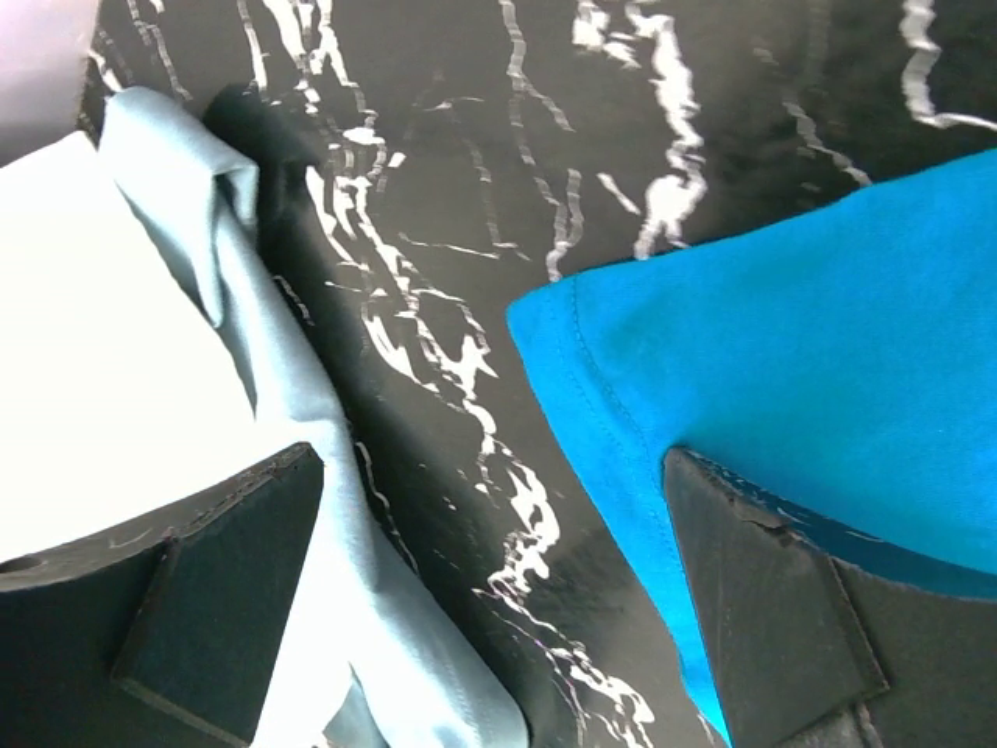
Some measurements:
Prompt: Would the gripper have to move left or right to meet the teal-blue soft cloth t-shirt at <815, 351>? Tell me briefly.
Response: To grasp the teal-blue soft cloth t-shirt at <815, 351>, the jaws have to slide right.

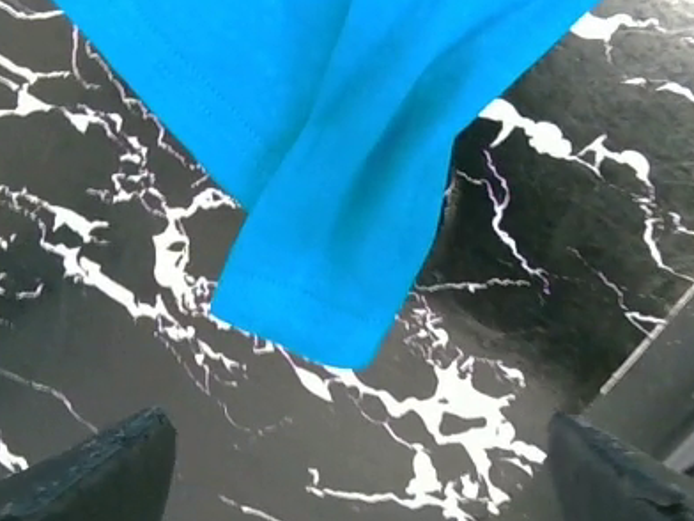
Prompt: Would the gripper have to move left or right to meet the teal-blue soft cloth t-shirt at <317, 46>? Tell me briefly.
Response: To grasp the teal-blue soft cloth t-shirt at <317, 46>, the jaws have to slide left.

